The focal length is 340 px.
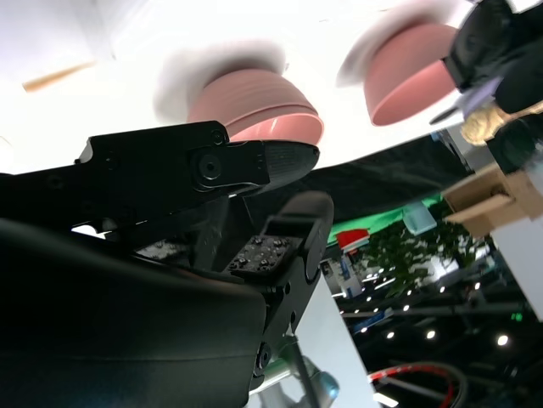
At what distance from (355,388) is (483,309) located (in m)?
3.052

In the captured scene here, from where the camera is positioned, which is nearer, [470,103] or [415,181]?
[470,103]

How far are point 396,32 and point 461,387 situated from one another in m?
4.303

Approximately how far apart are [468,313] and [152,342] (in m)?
4.807

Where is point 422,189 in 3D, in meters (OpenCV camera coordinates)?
(0.413, -0.048, 0.924)

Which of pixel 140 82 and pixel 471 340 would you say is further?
pixel 471 340

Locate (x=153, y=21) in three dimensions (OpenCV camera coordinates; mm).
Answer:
(-82, -125, 224)

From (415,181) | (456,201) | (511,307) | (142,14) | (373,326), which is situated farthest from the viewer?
(373,326)

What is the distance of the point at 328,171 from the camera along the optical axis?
884 millimetres

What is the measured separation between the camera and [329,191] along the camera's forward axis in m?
0.882

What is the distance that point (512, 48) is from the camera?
0.517 feet

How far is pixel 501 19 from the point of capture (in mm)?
154

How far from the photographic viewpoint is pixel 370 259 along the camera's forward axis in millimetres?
2954

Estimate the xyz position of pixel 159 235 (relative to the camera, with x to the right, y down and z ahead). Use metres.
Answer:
(-0.029, 0.007, 0.086)

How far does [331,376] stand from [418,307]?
357.2cm

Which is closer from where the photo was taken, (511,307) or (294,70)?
(294,70)

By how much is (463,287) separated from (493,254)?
54.4 centimetres

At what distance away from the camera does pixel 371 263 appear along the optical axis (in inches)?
116.75

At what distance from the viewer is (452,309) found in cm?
419.1

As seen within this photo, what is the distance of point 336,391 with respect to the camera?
143.9 cm

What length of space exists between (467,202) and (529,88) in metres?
1.642

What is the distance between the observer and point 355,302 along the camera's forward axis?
527.7 cm

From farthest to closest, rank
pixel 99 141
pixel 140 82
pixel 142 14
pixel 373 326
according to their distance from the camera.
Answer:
pixel 373 326, pixel 140 82, pixel 142 14, pixel 99 141
